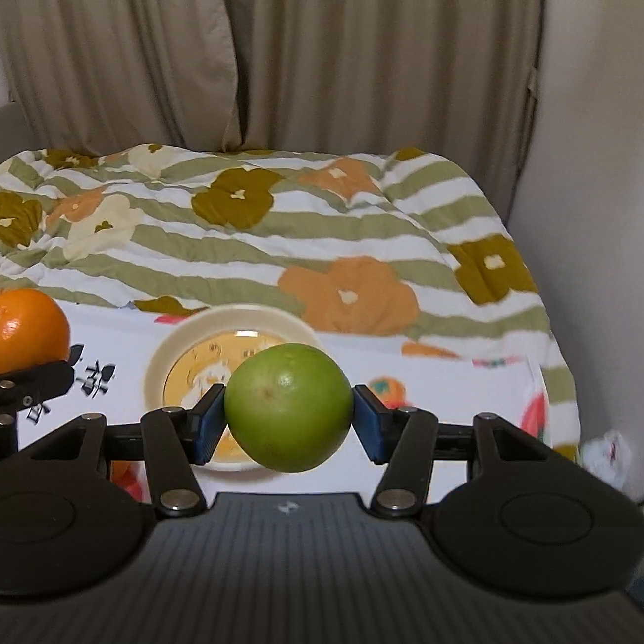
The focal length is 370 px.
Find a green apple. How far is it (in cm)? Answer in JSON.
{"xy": [289, 407], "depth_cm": 11.5}
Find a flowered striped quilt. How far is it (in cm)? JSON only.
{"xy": [232, 233], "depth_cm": 92.0}
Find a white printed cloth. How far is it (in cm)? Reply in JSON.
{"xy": [455, 392], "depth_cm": 37.8}
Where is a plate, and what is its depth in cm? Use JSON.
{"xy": [177, 347], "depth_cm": 41.0}
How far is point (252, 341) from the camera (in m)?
0.430
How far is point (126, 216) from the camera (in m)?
0.972
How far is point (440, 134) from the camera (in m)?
1.164
